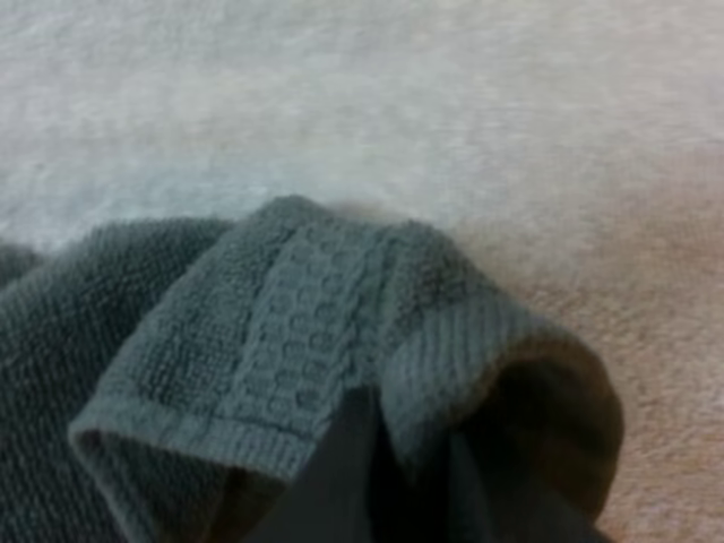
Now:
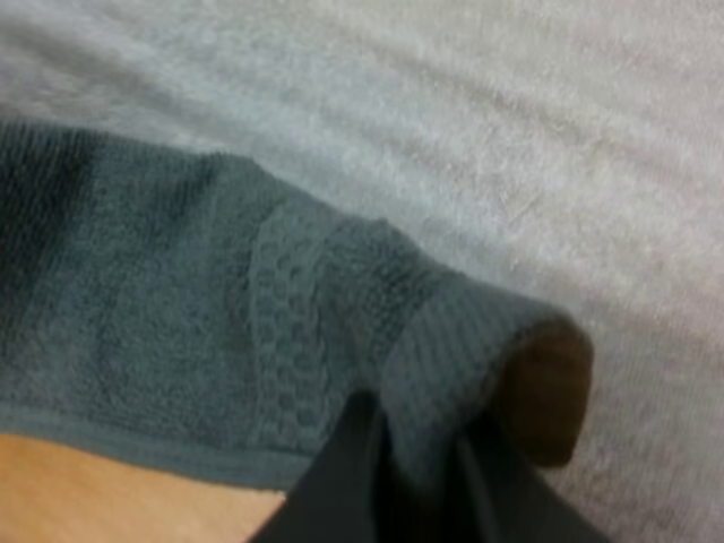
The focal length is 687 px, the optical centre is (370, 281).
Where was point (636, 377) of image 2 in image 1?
out of view
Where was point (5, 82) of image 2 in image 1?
out of view
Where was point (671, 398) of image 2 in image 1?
out of view
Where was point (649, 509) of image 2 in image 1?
out of view
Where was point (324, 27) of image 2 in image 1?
out of view
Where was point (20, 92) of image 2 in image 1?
out of view
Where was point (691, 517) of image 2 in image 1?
out of view
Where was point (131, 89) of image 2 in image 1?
out of view
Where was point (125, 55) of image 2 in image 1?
out of view
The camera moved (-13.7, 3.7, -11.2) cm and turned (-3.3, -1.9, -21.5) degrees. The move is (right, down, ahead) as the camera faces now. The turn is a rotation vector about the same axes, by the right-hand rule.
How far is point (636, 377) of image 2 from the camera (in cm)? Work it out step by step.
Match in image 1: out of view, so can't triangulate
Estimated depth: about 32.1 cm
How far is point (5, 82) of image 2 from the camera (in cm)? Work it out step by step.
Match in image 1: out of view, so can't triangulate
Estimated depth: about 36.2 cm
